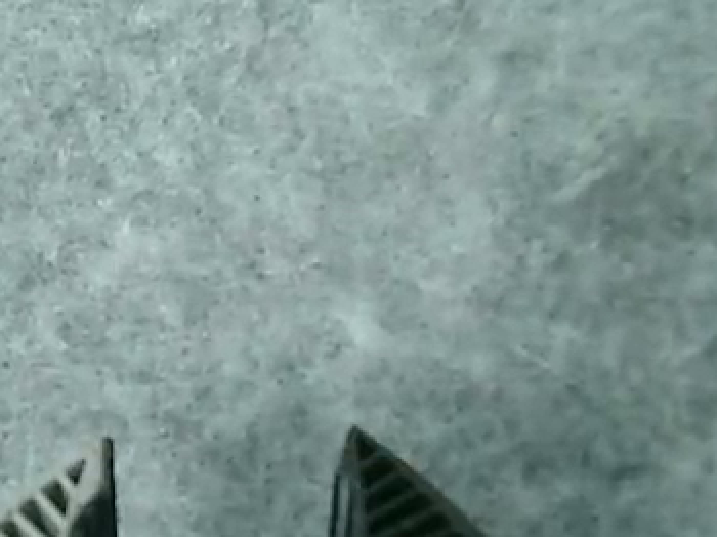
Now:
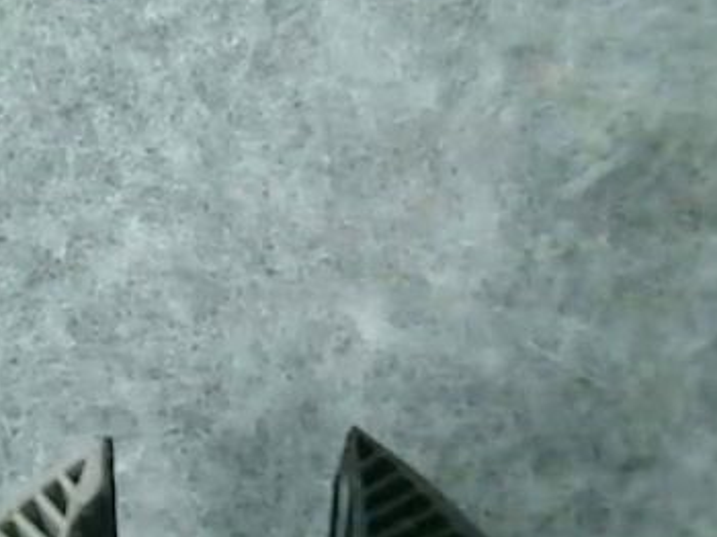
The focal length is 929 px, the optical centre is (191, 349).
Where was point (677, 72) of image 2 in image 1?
[668, 78]
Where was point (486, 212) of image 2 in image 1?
[478, 218]
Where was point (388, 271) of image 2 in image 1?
[379, 276]
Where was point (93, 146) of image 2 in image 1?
[84, 150]
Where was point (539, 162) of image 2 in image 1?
[531, 169]
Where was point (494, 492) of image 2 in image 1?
[484, 498]
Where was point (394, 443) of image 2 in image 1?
[389, 445]
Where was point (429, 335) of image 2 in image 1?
[419, 340]
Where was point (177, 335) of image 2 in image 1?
[167, 339]
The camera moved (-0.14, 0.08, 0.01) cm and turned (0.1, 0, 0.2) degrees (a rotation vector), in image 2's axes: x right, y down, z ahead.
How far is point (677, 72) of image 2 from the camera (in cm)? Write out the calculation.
Same point in image 1: (668, 78)
Lens distortion: small
Corrected for the turn = (668, 78) rotated by (-0.1, 0, -0.2) degrees = (667, 78)
Disparity in x = 667 - 677 = -10 px
Pixels from centre = 667 - 191 = 476 px
Depth = (focal length · move right - pixels from centre · move ahead) / disparity = (929 · (-0.14) - 476 · 0.01) / (-10) = (-130.06 - 4.76) / (-10) = -134.82 / (-10) = 13.5 cm
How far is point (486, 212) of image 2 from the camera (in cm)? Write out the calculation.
Same point in image 1: (478, 218)
Lens distortion: small
Corrected for the turn = (478, 218) rotated by (-0.1, 0, -0.2) degrees = (477, 219)
Disparity in x = 477 - 486 = -9 px, too small to triangulate
Depth ≈ 13.4 cm
